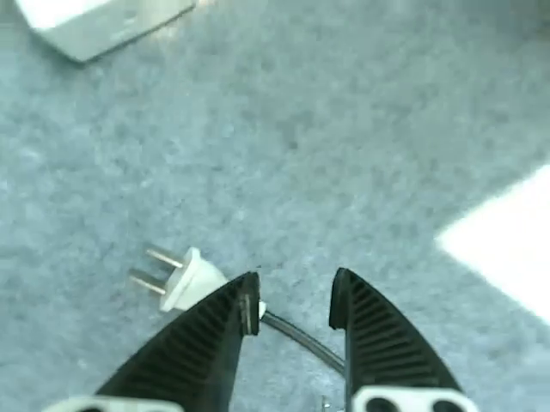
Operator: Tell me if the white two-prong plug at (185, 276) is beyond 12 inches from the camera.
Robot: No.
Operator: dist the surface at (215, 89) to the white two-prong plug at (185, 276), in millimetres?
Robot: 73 millimetres.
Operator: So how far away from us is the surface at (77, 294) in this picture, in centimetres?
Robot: 15.0 centimetres.
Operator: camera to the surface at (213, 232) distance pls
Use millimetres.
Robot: 152 millimetres.
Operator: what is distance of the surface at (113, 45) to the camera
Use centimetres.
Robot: 12.9 centimetres.
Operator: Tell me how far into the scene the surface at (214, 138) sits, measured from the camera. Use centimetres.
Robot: 14.4 centimetres.
